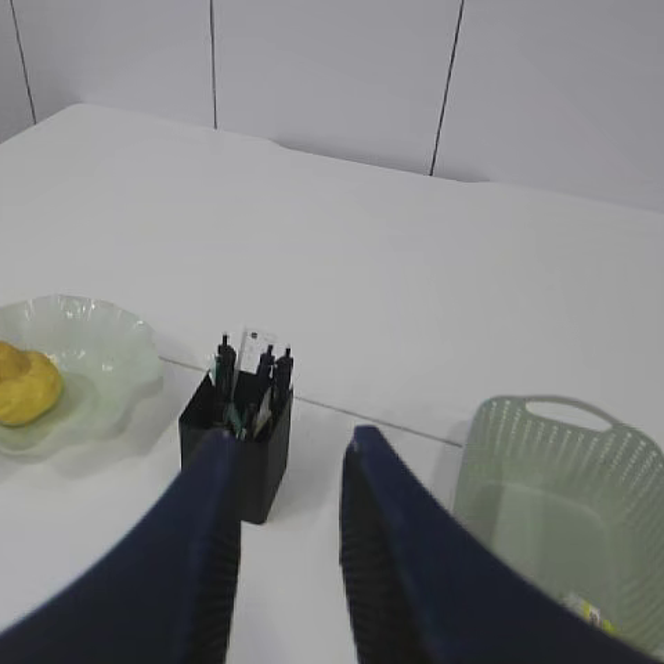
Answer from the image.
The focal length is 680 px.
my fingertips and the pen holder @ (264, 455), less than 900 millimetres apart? yes
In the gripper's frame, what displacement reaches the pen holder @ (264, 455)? left: 12 millimetres, down: 250 millimetres, forward: 331 millimetres
